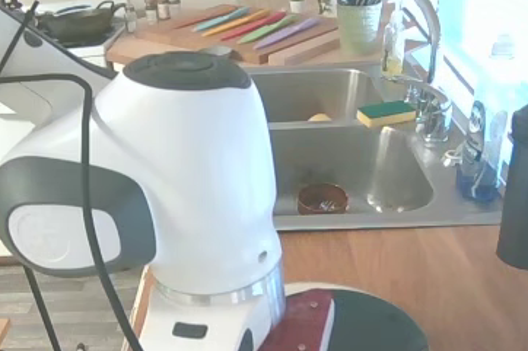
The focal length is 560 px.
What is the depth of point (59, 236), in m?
0.326
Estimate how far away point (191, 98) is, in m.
0.291
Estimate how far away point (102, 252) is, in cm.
32.4
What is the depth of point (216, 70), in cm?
30.2
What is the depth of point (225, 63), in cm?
31.3
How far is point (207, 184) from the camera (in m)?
0.306
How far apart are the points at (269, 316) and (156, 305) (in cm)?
7.2
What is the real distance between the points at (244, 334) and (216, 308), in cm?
2.4
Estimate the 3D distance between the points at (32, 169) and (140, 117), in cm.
7.0
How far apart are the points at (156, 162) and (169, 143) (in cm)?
1.4
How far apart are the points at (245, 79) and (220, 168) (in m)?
0.052
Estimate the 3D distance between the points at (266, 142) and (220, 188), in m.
0.040
